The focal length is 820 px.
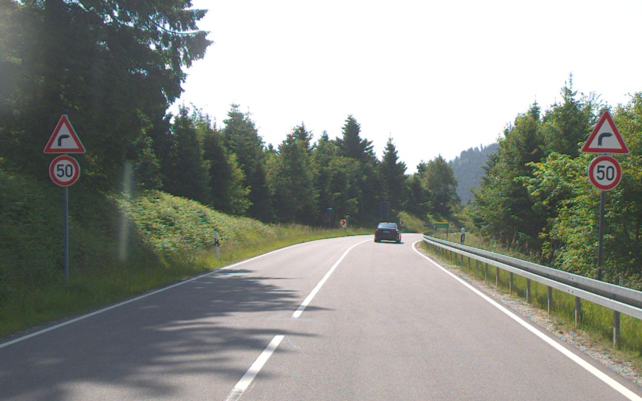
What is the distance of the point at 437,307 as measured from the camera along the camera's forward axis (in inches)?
557

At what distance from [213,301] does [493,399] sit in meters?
9.31

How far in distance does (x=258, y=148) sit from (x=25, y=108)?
52729 mm

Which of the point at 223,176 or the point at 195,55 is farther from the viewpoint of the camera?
the point at 223,176

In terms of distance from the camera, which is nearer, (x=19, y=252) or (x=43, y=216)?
(x=19, y=252)

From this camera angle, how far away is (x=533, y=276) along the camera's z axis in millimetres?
16499

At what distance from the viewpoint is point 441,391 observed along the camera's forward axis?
7.35 m

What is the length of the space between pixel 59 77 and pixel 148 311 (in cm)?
1561

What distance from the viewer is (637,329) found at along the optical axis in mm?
10481

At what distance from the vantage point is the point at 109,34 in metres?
30.6

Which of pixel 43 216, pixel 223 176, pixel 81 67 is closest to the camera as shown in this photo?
pixel 43 216

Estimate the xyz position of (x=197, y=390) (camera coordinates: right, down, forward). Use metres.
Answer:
(-1.10, 1.62, 7.45)

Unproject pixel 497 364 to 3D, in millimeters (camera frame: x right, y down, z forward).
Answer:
(1870, 1660, 8569)

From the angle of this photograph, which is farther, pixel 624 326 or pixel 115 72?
pixel 115 72

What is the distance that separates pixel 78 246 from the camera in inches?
907

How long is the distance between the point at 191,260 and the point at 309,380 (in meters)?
19.8

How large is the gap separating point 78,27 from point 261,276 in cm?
1110

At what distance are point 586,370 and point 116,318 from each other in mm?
7902

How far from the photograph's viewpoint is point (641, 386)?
742cm

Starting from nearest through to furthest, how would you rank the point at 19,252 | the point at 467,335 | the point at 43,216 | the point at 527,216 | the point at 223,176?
the point at 467,335 → the point at 19,252 → the point at 43,216 → the point at 527,216 → the point at 223,176

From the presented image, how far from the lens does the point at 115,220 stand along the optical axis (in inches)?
1111

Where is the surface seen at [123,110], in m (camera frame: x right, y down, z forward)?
(-6.56, -2.85, 28.26)

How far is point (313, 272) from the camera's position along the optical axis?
2258 centimetres
